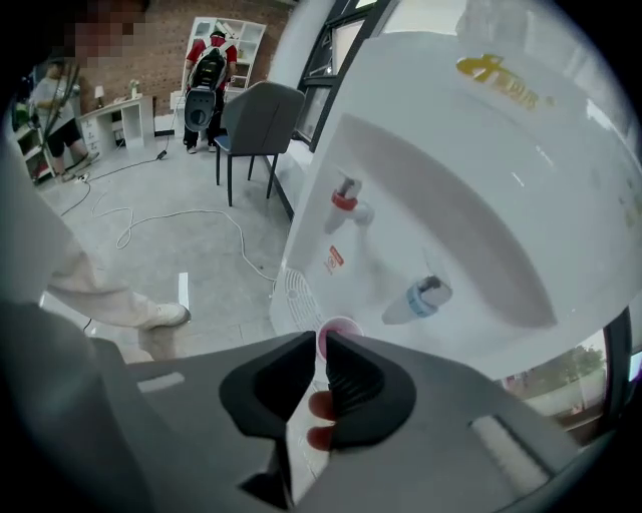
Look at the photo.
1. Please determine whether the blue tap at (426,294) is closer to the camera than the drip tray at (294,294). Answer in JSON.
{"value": true}
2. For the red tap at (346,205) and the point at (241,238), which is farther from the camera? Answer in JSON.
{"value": "point at (241,238)"}
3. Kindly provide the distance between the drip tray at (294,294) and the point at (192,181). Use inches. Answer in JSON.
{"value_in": 57.1}
